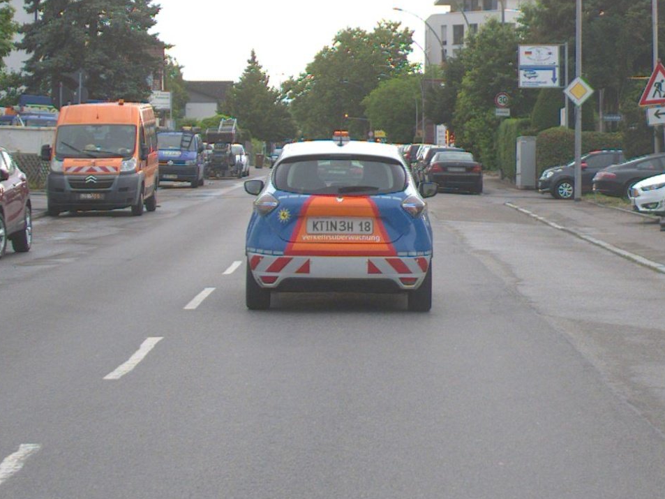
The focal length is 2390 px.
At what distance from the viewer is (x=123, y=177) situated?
2036 inches

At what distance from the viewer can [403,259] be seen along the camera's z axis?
68.3 feet

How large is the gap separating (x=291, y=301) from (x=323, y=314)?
1863 millimetres

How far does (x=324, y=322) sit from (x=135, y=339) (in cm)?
230

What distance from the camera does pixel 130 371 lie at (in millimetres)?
16019

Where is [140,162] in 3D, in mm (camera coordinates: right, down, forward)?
(-4143, -1853, 51693)

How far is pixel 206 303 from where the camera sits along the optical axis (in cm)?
2267

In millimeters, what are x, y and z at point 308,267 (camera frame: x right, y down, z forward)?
(-207, 158, 20848)

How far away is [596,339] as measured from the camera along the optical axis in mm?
19183

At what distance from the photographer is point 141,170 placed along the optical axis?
51.6 meters

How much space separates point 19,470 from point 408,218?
390 inches

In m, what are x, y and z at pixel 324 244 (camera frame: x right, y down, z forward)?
(-0.07, -0.04, 20.85)

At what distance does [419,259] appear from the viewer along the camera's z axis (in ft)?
68.4

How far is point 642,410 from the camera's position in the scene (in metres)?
14.2

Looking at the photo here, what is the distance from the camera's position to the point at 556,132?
7891 cm
